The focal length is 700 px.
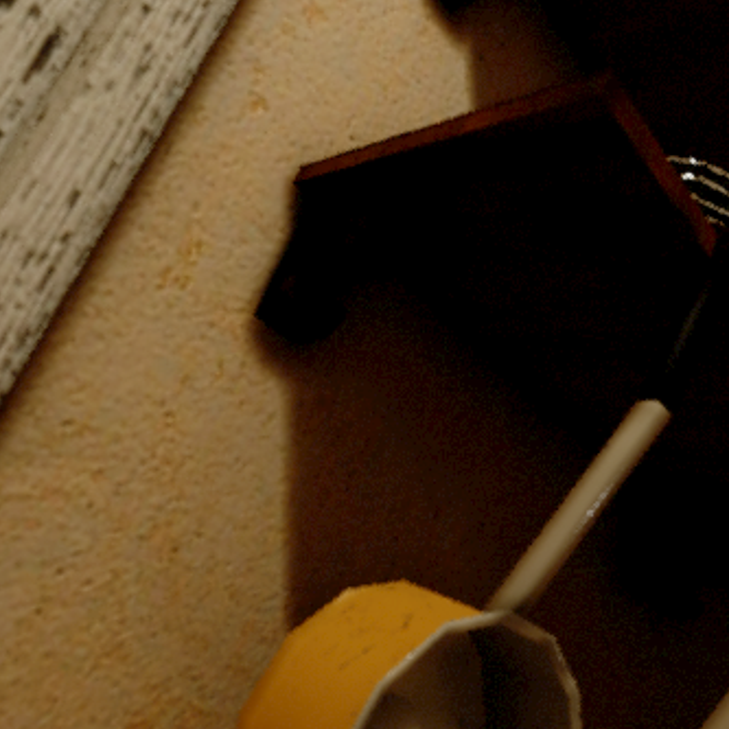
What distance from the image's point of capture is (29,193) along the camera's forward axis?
0.40 metres

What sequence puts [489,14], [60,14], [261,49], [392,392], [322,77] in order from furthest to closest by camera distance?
[489,14]
[392,392]
[322,77]
[261,49]
[60,14]

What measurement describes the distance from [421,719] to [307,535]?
0.62 ft

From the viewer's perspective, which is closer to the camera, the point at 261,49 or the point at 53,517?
the point at 53,517

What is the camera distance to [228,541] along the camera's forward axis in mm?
583

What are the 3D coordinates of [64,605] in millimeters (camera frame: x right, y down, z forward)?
(-221, 176, 487)

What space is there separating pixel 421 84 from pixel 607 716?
86cm

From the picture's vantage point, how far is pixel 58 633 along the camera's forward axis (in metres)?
0.48

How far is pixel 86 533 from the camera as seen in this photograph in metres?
0.50

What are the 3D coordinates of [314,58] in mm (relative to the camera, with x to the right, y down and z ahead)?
(-49, -274, 625)

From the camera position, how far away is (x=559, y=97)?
429 mm

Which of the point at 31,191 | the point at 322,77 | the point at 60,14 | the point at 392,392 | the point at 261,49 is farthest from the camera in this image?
the point at 392,392

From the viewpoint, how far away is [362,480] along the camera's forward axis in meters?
0.68

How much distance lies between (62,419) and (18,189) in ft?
0.55

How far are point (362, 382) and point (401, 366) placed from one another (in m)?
0.05

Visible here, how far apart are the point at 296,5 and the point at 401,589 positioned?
49 cm

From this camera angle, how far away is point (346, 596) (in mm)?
463

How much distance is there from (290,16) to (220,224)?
0.20 meters

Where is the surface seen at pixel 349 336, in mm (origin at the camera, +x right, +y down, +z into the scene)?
(-19, -27, 666)

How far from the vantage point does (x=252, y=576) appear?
60cm

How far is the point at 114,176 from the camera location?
44cm

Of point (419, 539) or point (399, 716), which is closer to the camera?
point (399, 716)

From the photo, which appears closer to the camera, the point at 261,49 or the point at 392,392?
the point at 261,49
